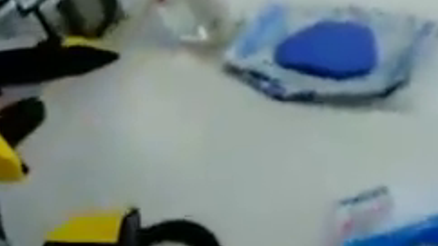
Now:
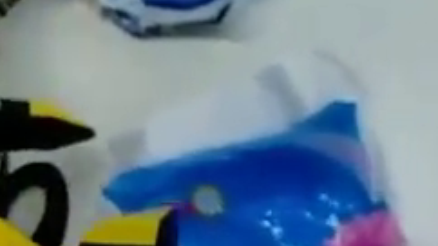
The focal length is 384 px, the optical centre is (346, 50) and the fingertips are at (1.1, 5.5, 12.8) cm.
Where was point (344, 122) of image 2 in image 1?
out of view
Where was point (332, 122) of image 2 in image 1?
out of view
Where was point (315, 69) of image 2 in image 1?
out of view
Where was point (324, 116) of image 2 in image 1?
out of view
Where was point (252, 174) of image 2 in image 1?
out of view
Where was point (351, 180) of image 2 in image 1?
out of view
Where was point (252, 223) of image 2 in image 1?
out of view
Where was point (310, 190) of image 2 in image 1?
out of view
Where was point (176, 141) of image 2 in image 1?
[412, 211]
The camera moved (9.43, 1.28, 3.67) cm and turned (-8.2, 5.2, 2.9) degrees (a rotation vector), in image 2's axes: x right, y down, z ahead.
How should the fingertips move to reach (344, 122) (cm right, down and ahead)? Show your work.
Same point in image 1: out of view, so can't triangulate
Estimated depth ≈ 15.4 cm
Right of the camera = (x - centre x) · depth / focal length = (344 - 346) · 15.4 / 384 = -0.1 cm
Down from the camera = (y - centre y) · depth / focal length = (122 - 50) · 15.4 / 384 = 2.9 cm
From the fingertips = (right, down, depth) - fingertips = (-0.1, 2.9, 15.4) - (1.1, 5.5, 12.8) = (-1.2, -2.6, 2.6) cm
If I closed now, would that point be between the fingertips? no
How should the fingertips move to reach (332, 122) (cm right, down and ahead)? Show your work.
Same point in image 1: out of view, so can't triangulate
Estimated depth ≈ 15.7 cm
Right of the camera = (x - centre x) · depth / focal length = (332 - 346) · 15.7 / 384 = -0.6 cm
Down from the camera = (y - centre y) · depth / focal length = (122 - 50) · 15.7 / 384 = 2.9 cm
From the fingertips = (right, down, depth) - fingertips = (-0.6, 2.9, 15.7) - (1.1, 5.5, 12.8) = (-1.7, -2.6, 2.9) cm
If I closed now, would that point be between the fingertips? no
